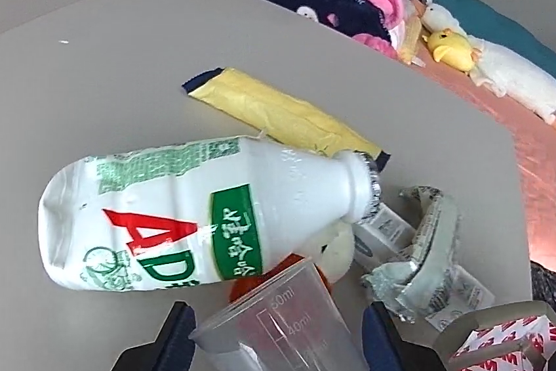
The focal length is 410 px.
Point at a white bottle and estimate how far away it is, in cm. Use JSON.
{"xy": [189, 214], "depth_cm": 14.5}
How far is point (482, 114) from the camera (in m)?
0.443
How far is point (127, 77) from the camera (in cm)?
27.4
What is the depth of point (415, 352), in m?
0.089
